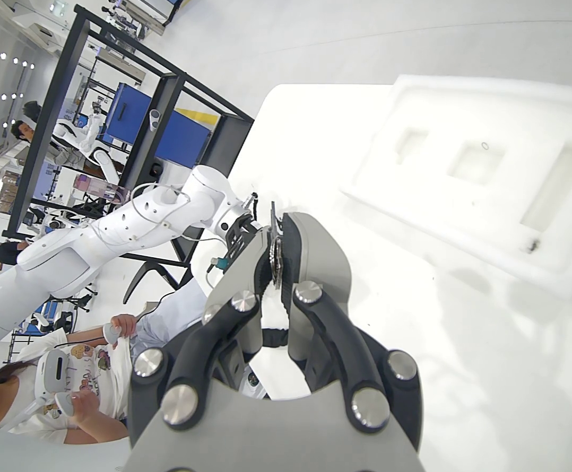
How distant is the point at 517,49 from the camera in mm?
784

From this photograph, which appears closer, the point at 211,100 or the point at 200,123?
the point at 211,100

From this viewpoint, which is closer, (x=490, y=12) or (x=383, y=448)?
(x=383, y=448)

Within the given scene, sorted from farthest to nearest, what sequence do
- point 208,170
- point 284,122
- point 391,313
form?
point 284,122
point 208,170
point 391,313

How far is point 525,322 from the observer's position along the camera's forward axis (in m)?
0.256

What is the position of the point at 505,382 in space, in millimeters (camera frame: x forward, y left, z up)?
(255, -236, -158)

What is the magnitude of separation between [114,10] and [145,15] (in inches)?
19.16

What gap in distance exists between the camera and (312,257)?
0.096 meters

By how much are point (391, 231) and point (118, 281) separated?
362.6 cm

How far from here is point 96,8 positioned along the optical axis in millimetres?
3833

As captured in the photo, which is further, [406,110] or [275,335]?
[275,335]

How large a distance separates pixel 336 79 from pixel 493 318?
143.2cm

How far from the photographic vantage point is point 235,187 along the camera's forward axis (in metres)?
0.704

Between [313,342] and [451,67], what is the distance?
1.275m

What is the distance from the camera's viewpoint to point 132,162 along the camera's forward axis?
3.751 ft

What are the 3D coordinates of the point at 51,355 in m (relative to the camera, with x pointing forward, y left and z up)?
(0.718, 0.705, -0.361)

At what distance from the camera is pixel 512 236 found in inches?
10.07

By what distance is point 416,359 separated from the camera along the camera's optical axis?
0.321m

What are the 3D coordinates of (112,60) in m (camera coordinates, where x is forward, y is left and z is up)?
(3.617, 2.663, 2.685)

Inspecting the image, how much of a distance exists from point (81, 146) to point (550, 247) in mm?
3019

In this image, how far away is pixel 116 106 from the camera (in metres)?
1.627

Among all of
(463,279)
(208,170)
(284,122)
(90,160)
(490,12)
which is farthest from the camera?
(90,160)

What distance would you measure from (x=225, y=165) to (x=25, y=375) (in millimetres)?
1026
